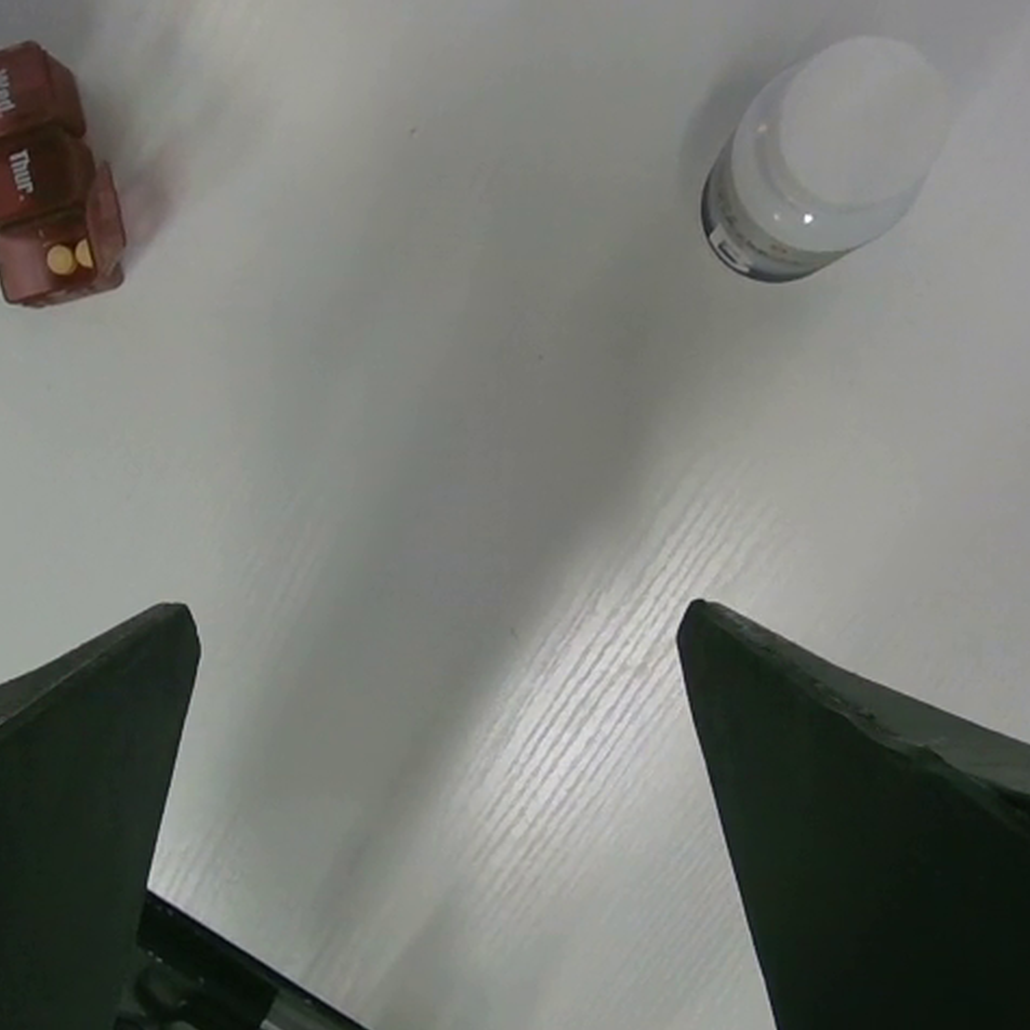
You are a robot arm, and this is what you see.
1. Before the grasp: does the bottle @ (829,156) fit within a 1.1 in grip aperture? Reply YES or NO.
NO
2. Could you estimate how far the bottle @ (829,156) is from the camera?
20.0 cm
